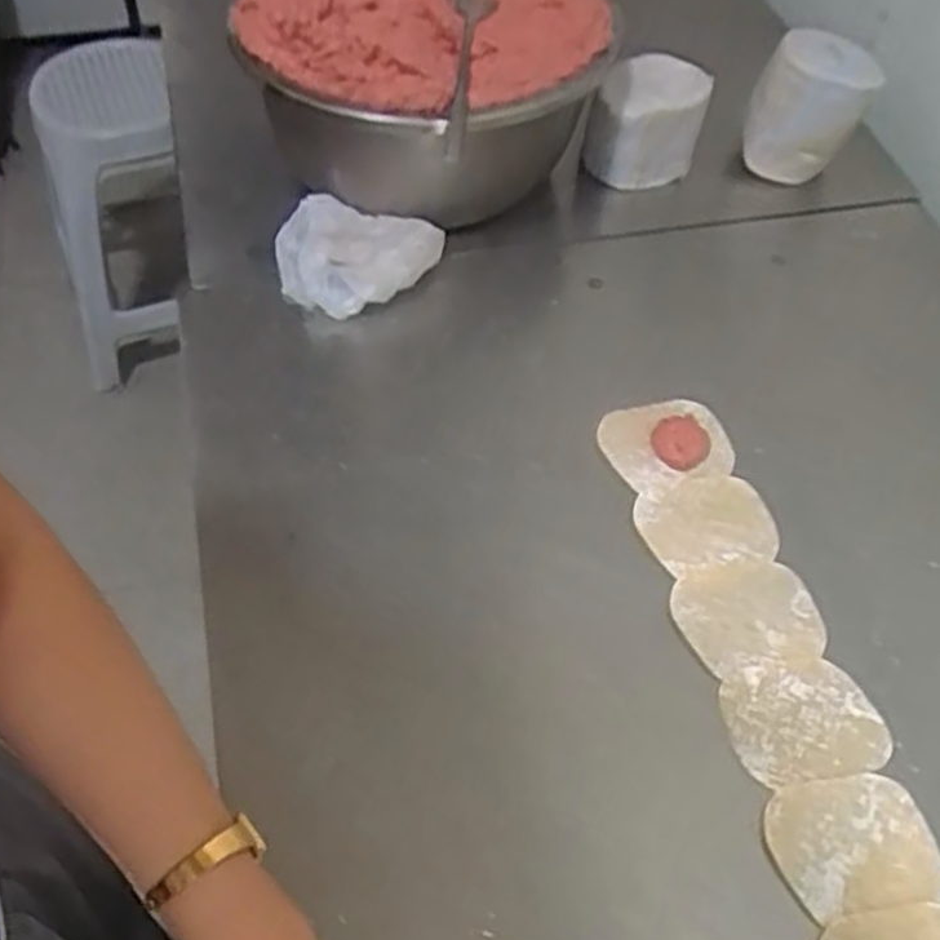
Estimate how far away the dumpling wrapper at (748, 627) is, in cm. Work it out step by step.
Opposite edges: (677, 628), (812, 597)
True span ≈ 8.2 cm
Span in the image = √((812 − 677)² + (628 − 597)²) = 139 px
Focal length ≈ 940 px
Distance = focal length × true span / span in the image = 940 × 8.2 / 139 = 55.5 cm
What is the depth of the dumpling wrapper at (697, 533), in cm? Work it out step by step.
Opposite edges: (639, 535), (769, 510)
True span ≈ 8.3 cm
Span in the image = √((769 − 639)² + (535 − 510)²) = 132 px
Distance = focal length × true span / span in the image = 940 × 8.3 / 132 = 59.1 cm
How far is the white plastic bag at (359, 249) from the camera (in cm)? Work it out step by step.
Opposite edges: (274, 255), (442, 255)
True span ≈ 12.8 cm
Span in the image = 442 − 274 = 168 px
Distance = focal length × true span / span in the image = 940 × 12.8 / 168 = 71.6 cm
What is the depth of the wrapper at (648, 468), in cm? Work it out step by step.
Opposite edges: (605, 458), (724, 430)
True span ≈ 8.2 cm
Span in the image = √((724 − 605)² + (458 − 430)²) = 122 px
Distance = focal length × true span / span in the image = 940 × 8.2 / 122 = 63.2 cm
